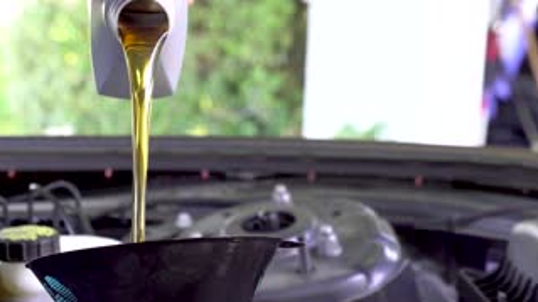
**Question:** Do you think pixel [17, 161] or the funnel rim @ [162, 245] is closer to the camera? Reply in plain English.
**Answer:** In the depth comparison of pixel [17, 161] and the funnel rim @ [162, 245], the closer one is the funnel rim @ [162, 245].

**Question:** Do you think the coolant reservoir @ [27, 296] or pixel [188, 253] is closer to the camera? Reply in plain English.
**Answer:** In the depth comparison of the coolant reservoir @ [27, 296] and pixel [188, 253], the closer one is pixel [188, 253].

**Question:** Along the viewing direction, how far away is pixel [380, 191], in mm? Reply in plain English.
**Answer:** Seen from the camera, pixel [380, 191] lies at a depth of 1414 mm.

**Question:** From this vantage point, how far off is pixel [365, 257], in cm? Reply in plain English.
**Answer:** The estimated depth of pixel [365, 257] from the camera is 114.4 cm.

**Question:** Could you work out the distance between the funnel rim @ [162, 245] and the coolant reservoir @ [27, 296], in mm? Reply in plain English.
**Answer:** The real-world distance between the funnel rim @ [162, 245] and the coolant reservoir @ [27, 296] is approximately 289 mm.

